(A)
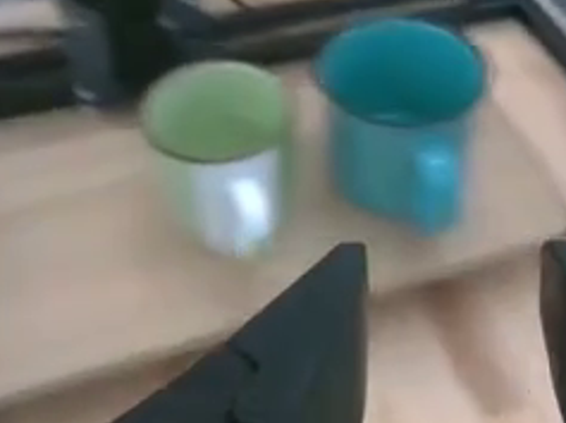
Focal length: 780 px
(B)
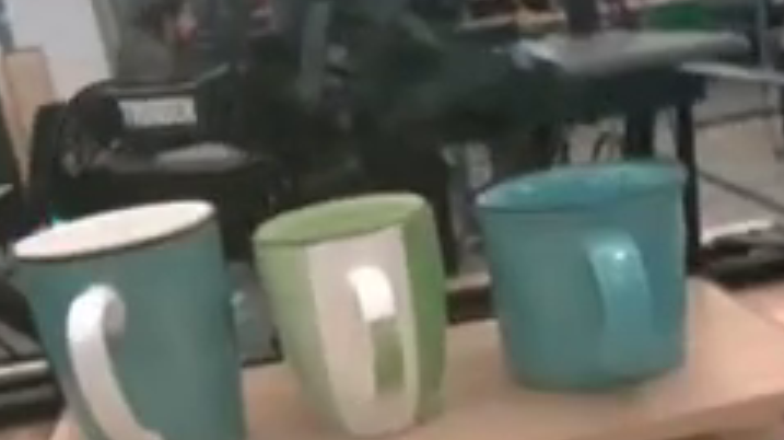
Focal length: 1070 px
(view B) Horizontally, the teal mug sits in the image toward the right.
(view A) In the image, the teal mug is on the right.
